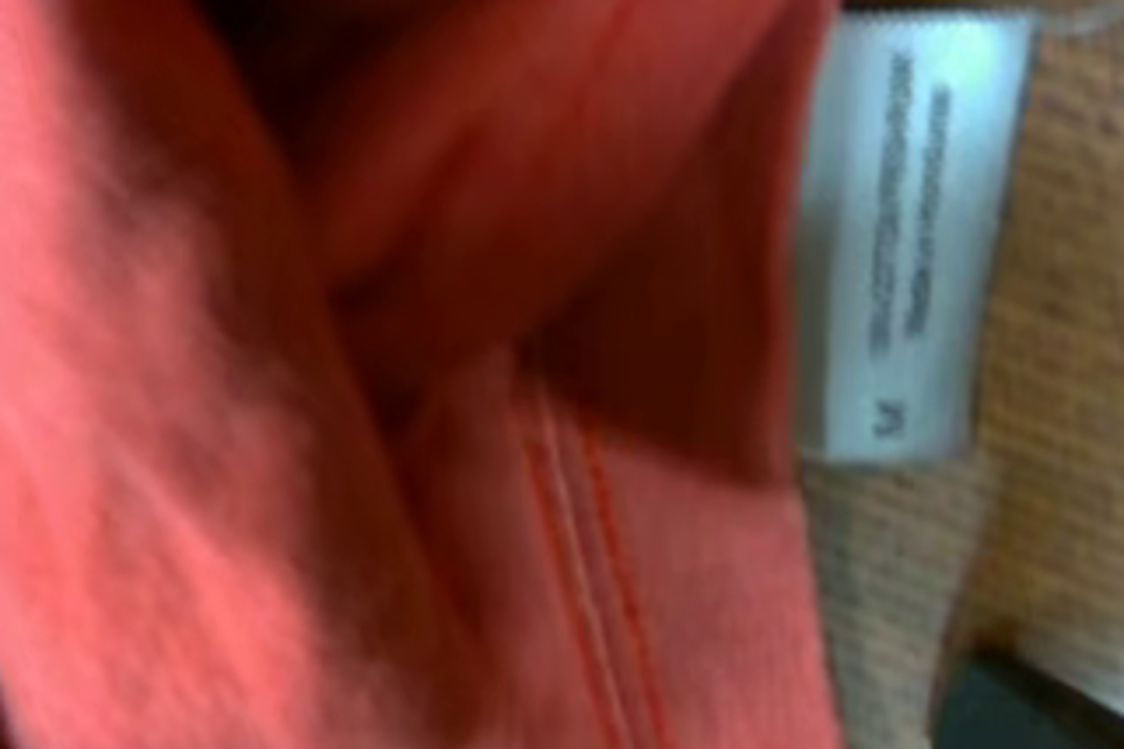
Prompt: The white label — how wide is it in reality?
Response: 14 mm.

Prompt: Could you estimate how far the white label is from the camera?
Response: 81 mm.

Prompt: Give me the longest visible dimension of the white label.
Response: 34 mm.

